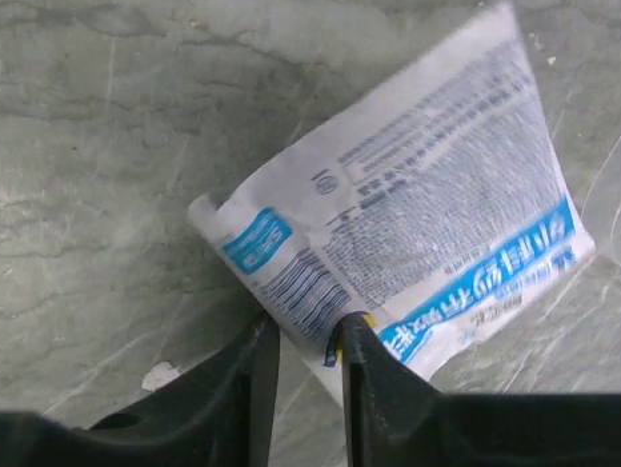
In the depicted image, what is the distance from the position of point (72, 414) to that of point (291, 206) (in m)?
0.08

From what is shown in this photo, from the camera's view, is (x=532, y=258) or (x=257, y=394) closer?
(x=257, y=394)

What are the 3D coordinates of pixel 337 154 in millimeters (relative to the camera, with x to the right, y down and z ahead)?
(7, -20, 131)

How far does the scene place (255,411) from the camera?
0.11 meters

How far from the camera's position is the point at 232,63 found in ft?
0.37

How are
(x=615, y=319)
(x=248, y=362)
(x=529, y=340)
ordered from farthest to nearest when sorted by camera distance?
(x=615, y=319) > (x=529, y=340) > (x=248, y=362)

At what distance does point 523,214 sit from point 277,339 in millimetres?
81

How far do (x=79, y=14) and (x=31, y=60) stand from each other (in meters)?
0.01

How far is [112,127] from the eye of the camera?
11.0 cm

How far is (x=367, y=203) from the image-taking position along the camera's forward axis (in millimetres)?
137

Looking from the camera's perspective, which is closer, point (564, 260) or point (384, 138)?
point (384, 138)

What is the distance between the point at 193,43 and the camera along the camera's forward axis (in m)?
0.11

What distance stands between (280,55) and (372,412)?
78mm

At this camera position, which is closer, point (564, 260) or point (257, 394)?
point (257, 394)

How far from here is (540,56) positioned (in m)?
0.14

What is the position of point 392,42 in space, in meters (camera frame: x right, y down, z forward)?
(0.019, -0.045, 0.124)

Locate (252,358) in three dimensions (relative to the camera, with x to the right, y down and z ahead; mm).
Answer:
(-12, 26, 109)

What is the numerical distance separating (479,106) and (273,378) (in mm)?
92

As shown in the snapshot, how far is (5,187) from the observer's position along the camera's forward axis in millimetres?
107

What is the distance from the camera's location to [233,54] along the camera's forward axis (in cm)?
11.2

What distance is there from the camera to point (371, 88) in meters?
0.13

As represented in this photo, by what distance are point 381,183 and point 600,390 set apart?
0.697ft

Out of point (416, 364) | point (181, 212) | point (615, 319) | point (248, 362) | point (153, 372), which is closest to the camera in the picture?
point (248, 362)
